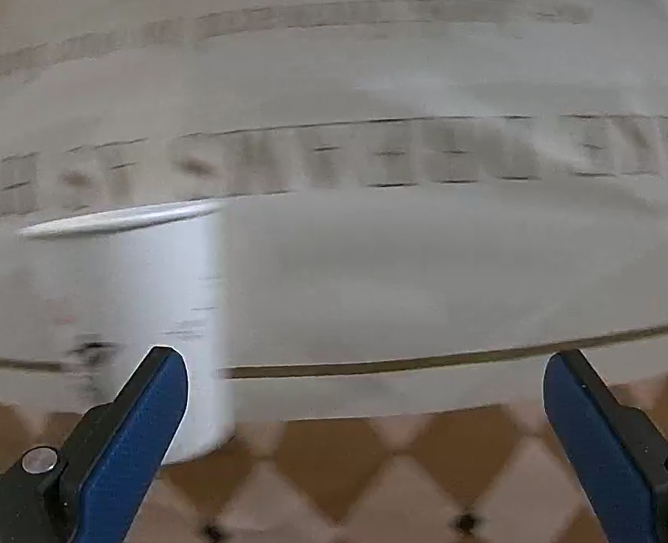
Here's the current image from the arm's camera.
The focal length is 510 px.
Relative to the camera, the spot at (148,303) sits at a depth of 15.6 centimetres.
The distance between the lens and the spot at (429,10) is 20.1 centimetres.
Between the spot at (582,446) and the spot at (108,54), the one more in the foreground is the spot at (582,446).
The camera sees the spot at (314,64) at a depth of 20.5 centimetres.
